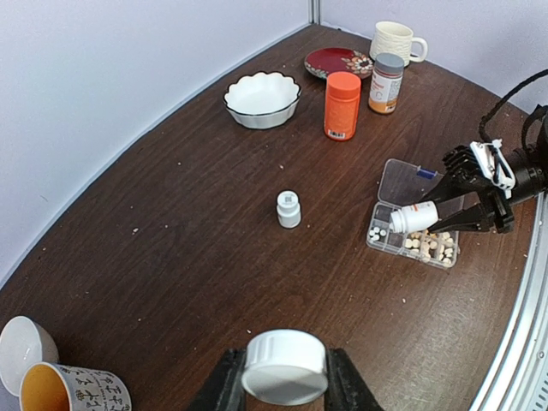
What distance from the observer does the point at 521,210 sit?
1.230ft

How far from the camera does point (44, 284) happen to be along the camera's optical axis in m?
0.371

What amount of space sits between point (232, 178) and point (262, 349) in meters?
0.384

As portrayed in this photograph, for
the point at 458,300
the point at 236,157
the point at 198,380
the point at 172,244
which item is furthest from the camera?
the point at 236,157

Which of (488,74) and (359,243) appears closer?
(359,243)

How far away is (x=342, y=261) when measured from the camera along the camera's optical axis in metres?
0.364

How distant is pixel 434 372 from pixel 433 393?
0.085 ft

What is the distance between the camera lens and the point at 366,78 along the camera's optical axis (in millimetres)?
568

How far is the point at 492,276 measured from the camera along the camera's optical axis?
32.8 cm

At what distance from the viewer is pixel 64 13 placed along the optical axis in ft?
0.948

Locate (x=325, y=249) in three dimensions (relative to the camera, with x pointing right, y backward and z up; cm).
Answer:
(5.8, -37.5, -4.6)

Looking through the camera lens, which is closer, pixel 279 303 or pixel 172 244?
pixel 279 303

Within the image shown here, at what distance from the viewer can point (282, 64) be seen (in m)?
0.615

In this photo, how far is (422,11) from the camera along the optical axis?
1.833 feet

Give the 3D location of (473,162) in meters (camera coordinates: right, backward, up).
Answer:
(0.165, -0.210, 0.045)

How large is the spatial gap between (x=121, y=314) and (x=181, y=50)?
1.675ft

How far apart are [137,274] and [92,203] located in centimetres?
19.1

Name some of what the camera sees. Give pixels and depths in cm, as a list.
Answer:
- white cap (285,366): 7.8 cm
